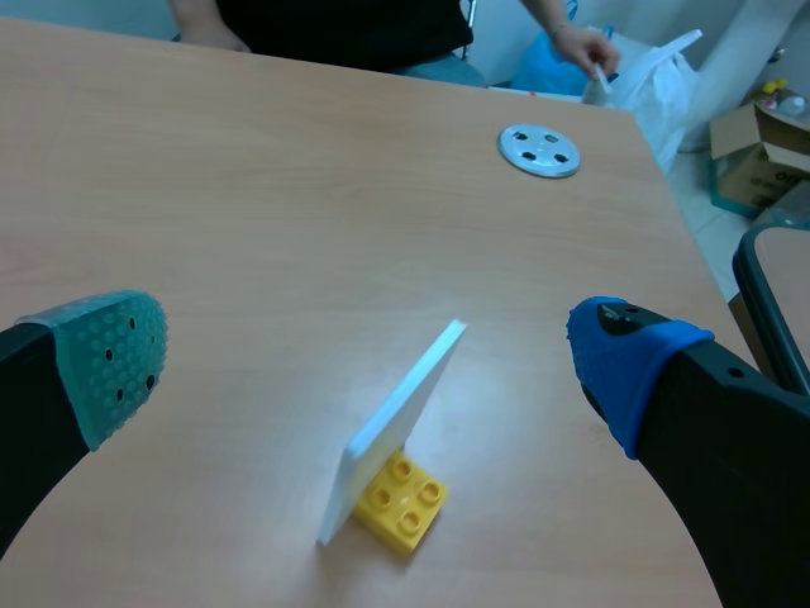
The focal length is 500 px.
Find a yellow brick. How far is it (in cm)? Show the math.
Location: (398, 507)
Edges: (377, 535), (425, 471)
Size in the image = sqrt((425 - 377)^2 + (535 - 471)^2) = 80 px
Actual size ≈ 3.6 cm
Depth = focal length * actual size / size in the image = 500 * 3.6 / 80 = 22.5 cm
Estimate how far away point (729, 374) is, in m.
0.074
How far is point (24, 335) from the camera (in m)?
0.077
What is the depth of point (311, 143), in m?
0.411
